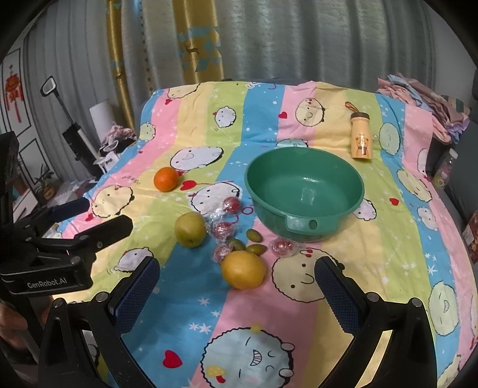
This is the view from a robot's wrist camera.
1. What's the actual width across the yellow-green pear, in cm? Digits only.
5.3
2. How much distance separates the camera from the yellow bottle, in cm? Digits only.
41.1
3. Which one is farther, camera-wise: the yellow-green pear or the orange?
orange
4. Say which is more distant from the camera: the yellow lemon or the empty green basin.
empty green basin
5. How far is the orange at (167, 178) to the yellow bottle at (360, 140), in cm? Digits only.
52.6
